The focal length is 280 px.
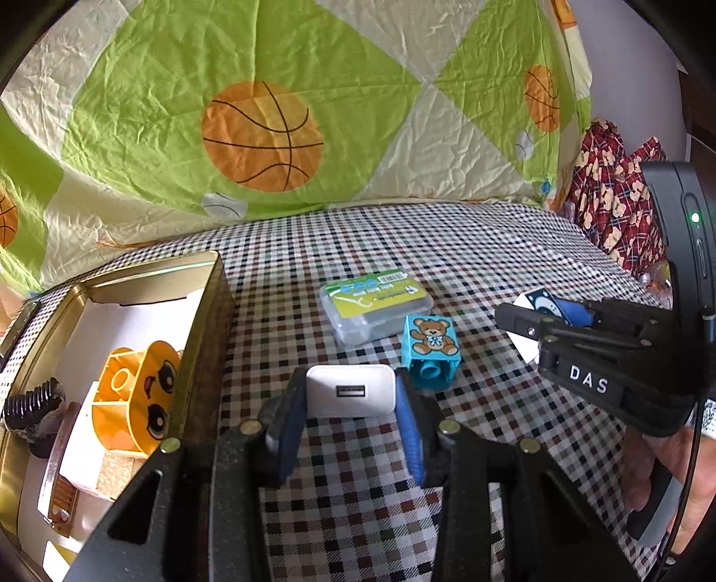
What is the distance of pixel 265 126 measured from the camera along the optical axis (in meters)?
0.272

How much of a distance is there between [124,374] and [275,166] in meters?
0.303

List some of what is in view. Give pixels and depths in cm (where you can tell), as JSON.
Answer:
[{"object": "clear floss-pick box", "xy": [376, 309]}, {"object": "teal bear block", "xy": [431, 353], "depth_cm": 15.1}, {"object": "checked cloth", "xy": [448, 251], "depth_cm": 31.0}, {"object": "orange face block", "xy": [134, 405], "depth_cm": 8.0}, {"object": "gold tin", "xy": [203, 322], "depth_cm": 15.1}, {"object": "white USB charger", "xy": [350, 390], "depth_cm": 10.9}]

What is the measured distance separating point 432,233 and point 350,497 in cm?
32.2

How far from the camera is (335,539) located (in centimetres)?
9.6

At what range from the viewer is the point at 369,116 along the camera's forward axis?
304mm

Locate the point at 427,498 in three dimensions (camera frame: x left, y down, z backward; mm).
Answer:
(-40, 99, -112)

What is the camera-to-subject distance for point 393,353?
19.2cm

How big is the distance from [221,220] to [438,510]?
41.0 centimetres

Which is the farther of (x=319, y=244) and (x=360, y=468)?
(x=319, y=244)

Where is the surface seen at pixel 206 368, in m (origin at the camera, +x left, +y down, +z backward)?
(0.085, 0.037, -0.143)

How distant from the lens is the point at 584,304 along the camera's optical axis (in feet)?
0.441

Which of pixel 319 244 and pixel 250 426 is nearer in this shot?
pixel 250 426

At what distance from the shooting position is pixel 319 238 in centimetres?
32.9

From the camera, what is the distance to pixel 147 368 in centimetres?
9.7

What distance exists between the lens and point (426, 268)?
278 millimetres

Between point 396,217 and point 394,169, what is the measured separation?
0.246 feet

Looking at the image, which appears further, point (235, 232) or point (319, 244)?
point (235, 232)
